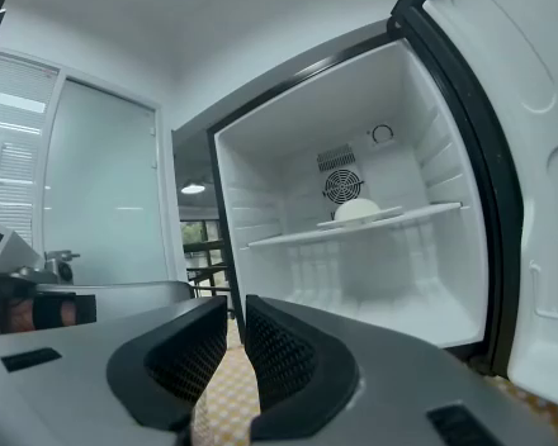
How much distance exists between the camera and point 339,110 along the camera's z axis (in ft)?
1.141

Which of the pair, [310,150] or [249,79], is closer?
[310,150]

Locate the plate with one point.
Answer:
[384, 212]

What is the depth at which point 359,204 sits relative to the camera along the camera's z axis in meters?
0.332

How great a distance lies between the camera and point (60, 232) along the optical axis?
26.56 inches

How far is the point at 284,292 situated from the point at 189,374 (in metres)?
0.419

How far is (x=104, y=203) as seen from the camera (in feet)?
3.140

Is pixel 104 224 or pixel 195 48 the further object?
pixel 195 48

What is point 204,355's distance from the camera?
82 mm

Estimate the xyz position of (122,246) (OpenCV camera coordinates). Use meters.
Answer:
(-1.066, 0.191, 1.052)

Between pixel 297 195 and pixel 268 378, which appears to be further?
pixel 297 195

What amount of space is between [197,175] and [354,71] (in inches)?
147.01

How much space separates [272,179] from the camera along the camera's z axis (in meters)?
0.516

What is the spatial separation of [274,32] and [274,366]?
6.344ft

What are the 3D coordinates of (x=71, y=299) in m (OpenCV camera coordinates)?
(-0.108, 0.047, 0.064)

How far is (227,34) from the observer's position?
1339 mm

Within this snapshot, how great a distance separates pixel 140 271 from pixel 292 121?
1.414m

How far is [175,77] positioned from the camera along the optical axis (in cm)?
161.5
